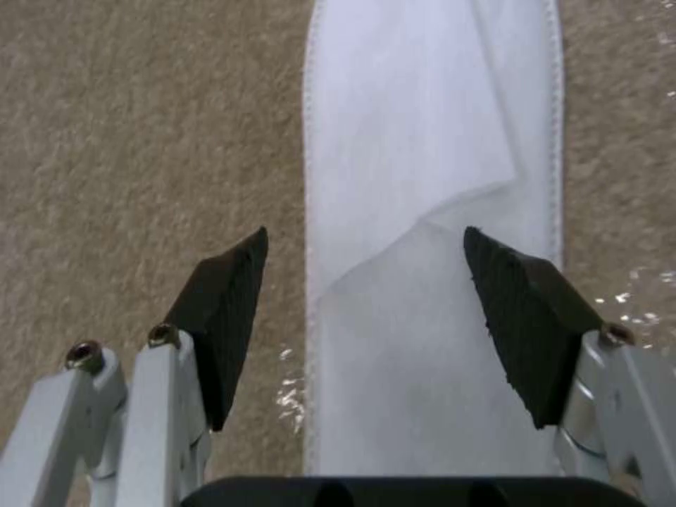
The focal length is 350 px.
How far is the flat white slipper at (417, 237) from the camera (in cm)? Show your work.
Actual size ≈ 10.5 cm
Edges: (305, 237), (562, 237)
Size in pixels = 562 - 305 = 257 px
Depth = focal length * actual size / size in pixels = 350 * 10.5 / 257 = 14.3 cm
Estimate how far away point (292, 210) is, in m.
0.162
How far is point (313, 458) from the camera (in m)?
0.134
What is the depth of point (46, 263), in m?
0.183
